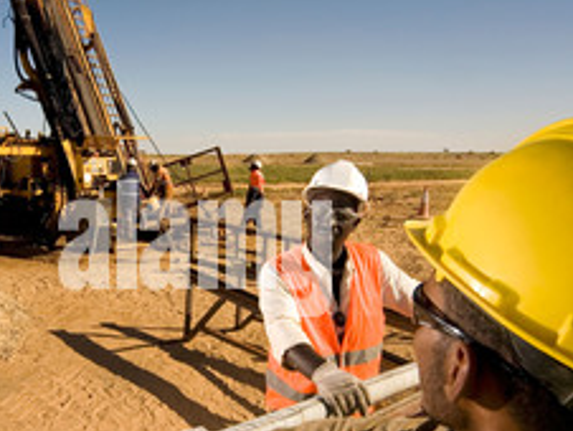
* **the man wearing sunglasses at (x=328, y=300) real width (metres):** 0.57
* **the man wearing sunglasses at (x=328, y=300) depth estimate (metres):** 2.47
